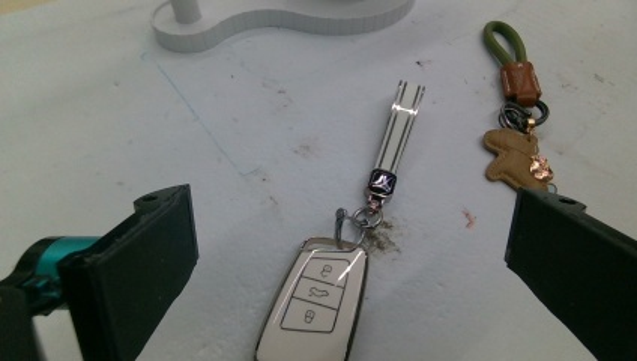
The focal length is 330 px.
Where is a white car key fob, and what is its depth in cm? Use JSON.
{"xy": [313, 318], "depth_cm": 14.3}
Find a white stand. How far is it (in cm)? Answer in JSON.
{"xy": [193, 26], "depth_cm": 25.3}
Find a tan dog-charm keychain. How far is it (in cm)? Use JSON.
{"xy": [519, 167], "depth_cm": 20.4}
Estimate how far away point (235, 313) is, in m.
0.156
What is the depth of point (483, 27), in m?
0.291
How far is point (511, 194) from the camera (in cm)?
19.9
